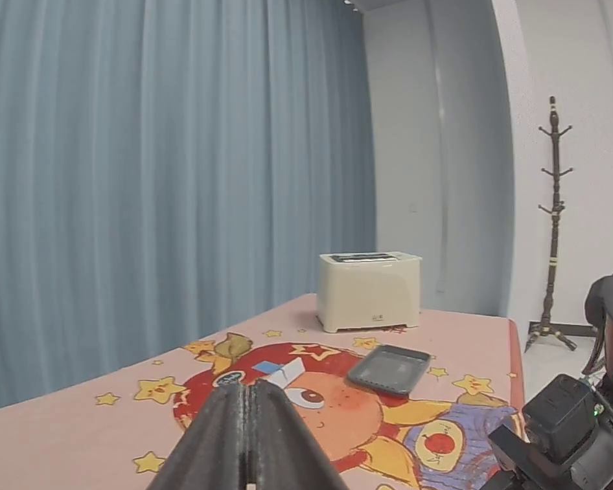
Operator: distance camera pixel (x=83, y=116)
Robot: 83.3 centimeters or so.
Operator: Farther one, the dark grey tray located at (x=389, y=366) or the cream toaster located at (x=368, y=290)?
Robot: The cream toaster is the farther one.
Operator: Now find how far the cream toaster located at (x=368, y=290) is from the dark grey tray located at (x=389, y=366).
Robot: Somewhere around 19.8 centimeters.
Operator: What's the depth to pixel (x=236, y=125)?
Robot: Maybe 144.5 centimeters.
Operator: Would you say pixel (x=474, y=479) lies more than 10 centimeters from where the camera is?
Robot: yes
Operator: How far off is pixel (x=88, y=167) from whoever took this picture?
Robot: About 86.6 centimeters.
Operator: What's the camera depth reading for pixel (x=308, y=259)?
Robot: Close to 210.0 centimeters.
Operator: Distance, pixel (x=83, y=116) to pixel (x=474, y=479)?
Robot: Roughly 118.3 centimeters in a straight line.
